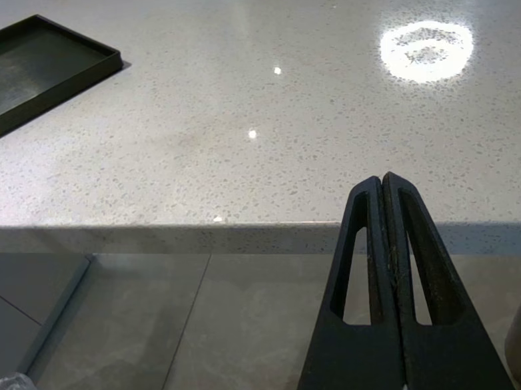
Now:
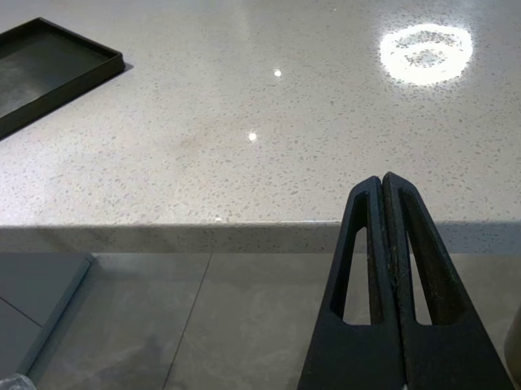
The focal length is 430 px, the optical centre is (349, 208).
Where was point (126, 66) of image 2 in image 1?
[124, 64]
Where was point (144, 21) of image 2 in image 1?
[142, 19]
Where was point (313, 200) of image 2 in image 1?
[312, 200]
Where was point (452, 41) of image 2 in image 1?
[453, 39]
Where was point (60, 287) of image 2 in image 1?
[60, 286]
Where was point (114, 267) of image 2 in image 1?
[114, 265]
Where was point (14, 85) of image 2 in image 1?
[11, 83]
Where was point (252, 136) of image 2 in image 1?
[251, 135]
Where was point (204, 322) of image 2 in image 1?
[204, 320]
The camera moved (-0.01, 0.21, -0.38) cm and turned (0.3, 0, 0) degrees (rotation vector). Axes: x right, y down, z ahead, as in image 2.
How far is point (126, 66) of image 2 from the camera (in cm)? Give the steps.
Match in image 1: (124, 64)
Lens distortion: small
Without the rotation = (124, 64) rotated by (-0.3, 0, 0) degrees = (124, 66)
Disparity in x = 124 - 126 = -2 px, too small to triangulate
Depth ≈ 51.8 cm
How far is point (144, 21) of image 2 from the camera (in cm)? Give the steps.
Match in image 1: (142, 19)
Lens distortion: small
Without the rotation = (142, 19) rotated by (-0.3, 0, 0) degrees = (142, 22)
Disparity in x = 142 - 144 = -2 px, too small to triangulate
Depth ≈ 60.7 cm
